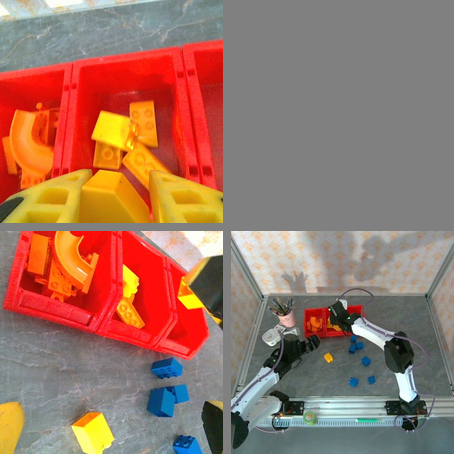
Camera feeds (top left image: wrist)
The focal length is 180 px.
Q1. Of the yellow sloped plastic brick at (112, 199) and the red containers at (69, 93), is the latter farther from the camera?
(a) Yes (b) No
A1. (a)

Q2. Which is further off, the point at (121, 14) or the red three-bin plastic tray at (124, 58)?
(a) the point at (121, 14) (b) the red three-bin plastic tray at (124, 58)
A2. (a)

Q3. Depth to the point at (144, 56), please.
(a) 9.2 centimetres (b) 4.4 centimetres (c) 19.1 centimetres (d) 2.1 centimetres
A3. (c)

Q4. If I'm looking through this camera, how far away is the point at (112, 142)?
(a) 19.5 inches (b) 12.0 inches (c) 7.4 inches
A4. (c)

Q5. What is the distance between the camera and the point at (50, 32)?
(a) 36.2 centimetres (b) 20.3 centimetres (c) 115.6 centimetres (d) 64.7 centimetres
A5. (a)

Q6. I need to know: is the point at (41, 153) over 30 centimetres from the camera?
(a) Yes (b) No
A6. (b)

